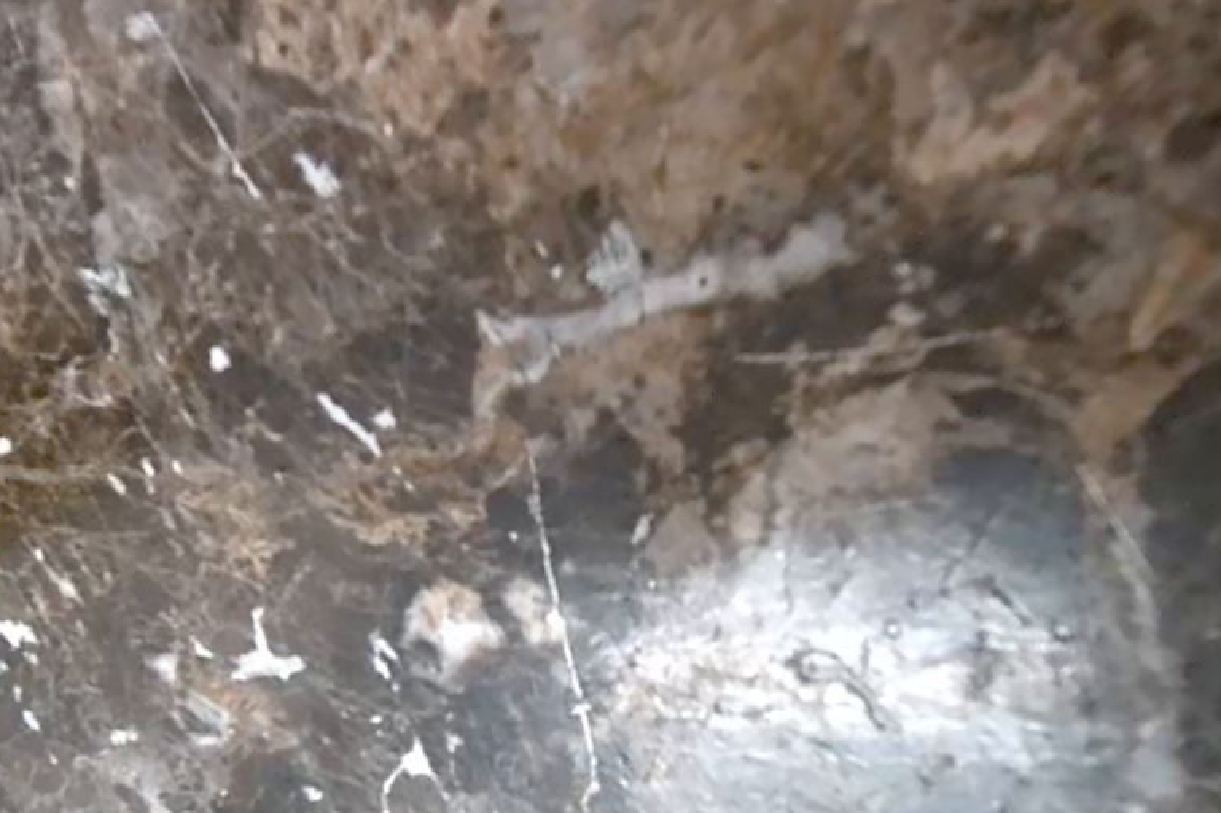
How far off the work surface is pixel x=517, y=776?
About 0.0 cm
